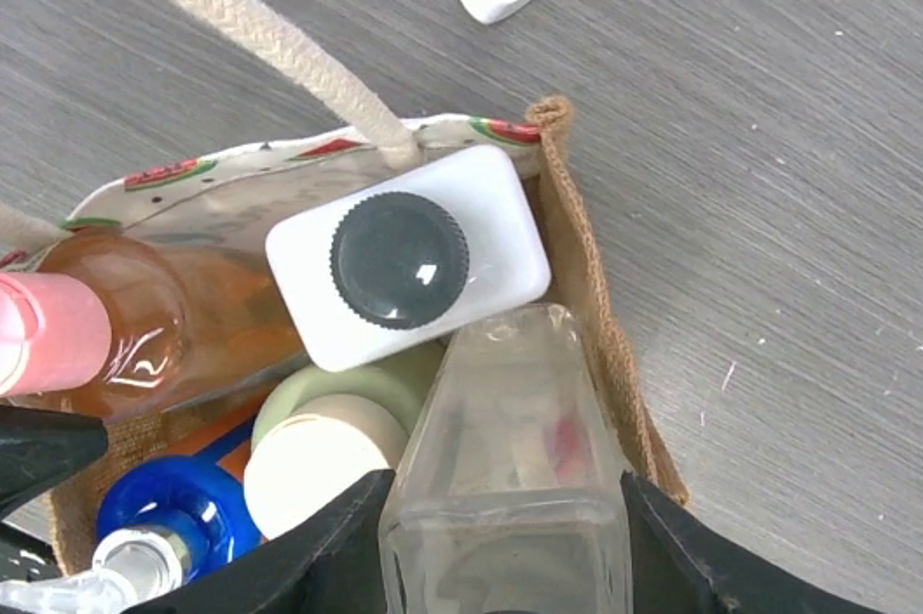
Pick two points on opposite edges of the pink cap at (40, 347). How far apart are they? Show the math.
Physical size ≈ 2.9 cm
Edge pixels: (40, 274), (40, 391)
Size in the image = 391 − 274 = 117 px
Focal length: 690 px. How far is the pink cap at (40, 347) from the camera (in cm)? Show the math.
Depth = focal length × physical size / size in the image = 690 × 2.9 / 117 = 17.1 cm
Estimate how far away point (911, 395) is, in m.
0.368
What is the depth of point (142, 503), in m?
0.233
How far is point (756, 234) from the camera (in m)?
0.349
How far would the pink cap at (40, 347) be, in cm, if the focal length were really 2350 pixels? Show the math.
Depth = focal length × physical size / size in the image = 2350 × 2.9 / 117 = 58.2 cm
